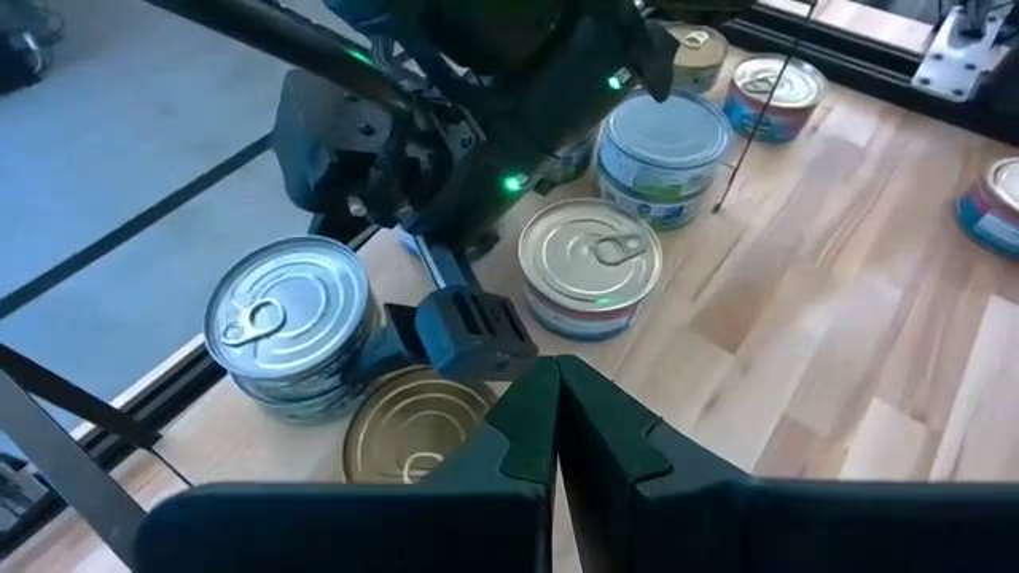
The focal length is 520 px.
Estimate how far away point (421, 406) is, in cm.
28.8
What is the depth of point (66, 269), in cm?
149.4
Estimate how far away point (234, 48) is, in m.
2.150
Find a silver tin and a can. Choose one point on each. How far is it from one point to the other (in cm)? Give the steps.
Silver tin: pixel (666, 137), depth ≈ 34.2 cm
Can: pixel (589, 247), depth ≈ 31.5 cm
Gap across the image ≈ 9.3 cm
Depth gap = 34.2 - 31.5 = 2.7 cm
Total distance = sqrt(gap across the image^2 + depth gap^2) = sqrt(9.3^2 + 2.7^2) = 9.7 cm
